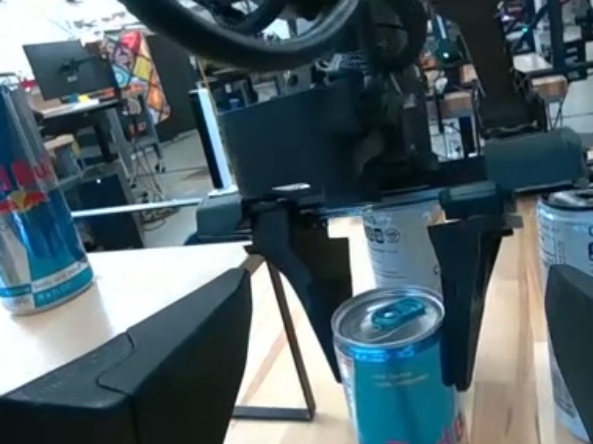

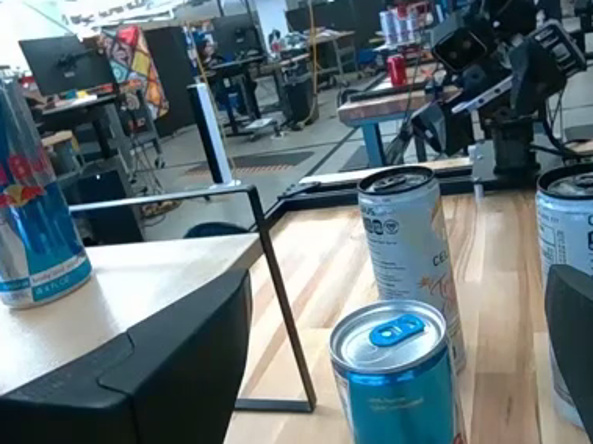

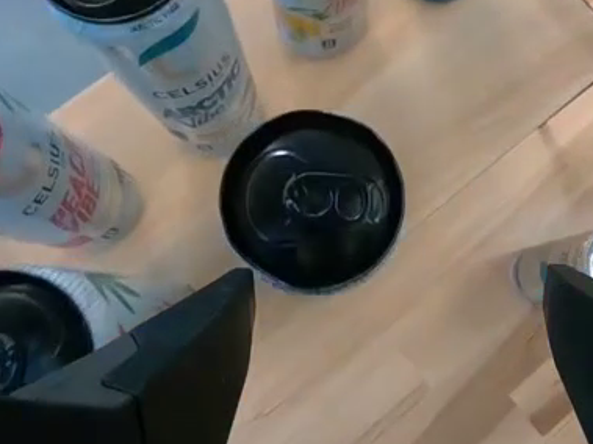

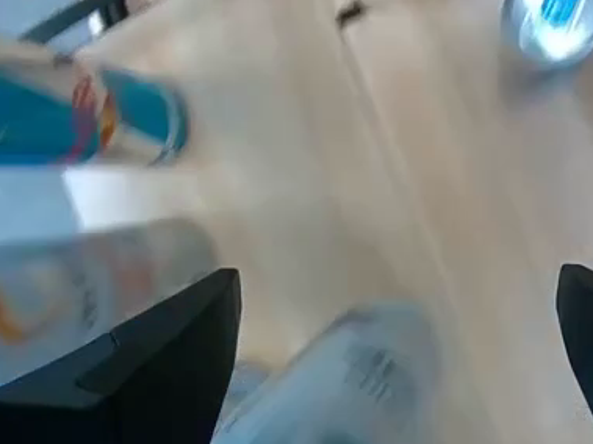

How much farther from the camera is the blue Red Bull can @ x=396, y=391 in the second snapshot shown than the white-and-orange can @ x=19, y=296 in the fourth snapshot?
1.3 inches
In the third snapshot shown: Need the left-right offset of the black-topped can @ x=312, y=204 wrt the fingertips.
left: 0.8 inches
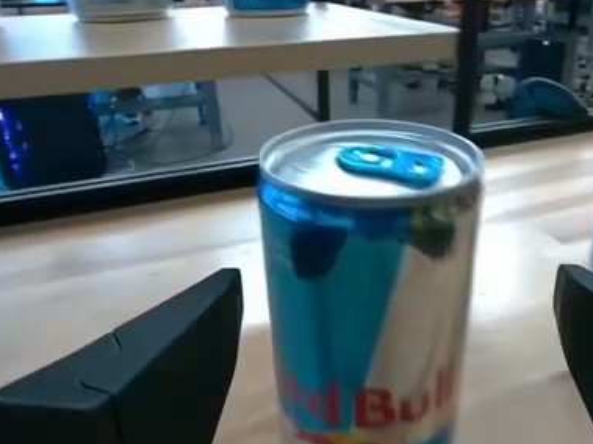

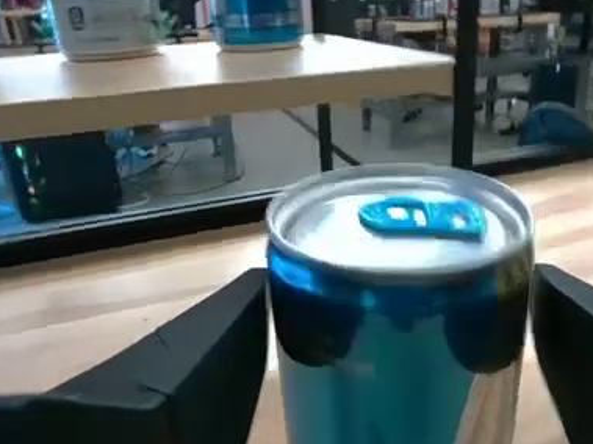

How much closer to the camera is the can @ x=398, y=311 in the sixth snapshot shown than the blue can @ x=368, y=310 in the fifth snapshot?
1.1 inches
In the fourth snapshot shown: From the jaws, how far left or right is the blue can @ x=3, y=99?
left: 5.3 inches
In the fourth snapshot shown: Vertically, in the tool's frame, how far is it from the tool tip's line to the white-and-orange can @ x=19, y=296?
down: 1.2 inches
